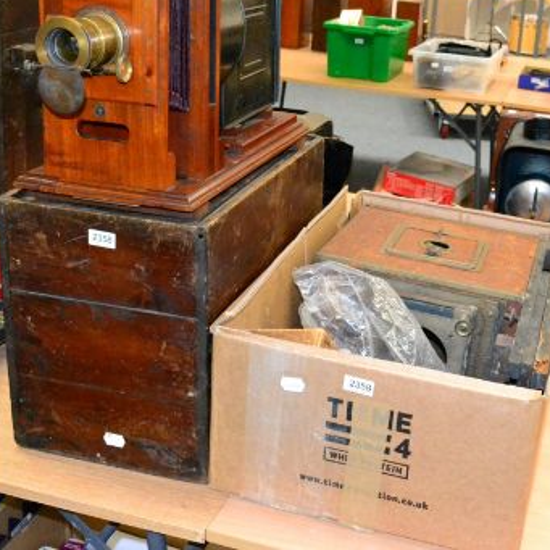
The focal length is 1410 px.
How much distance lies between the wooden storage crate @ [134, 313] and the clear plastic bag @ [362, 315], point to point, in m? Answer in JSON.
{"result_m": 0.38}
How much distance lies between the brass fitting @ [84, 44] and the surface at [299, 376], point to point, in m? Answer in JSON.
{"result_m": 0.55}
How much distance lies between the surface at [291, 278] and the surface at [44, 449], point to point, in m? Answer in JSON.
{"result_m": 0.48}
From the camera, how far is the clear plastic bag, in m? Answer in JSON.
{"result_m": 2.22}
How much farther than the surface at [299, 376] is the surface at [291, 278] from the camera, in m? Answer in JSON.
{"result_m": 0.32}
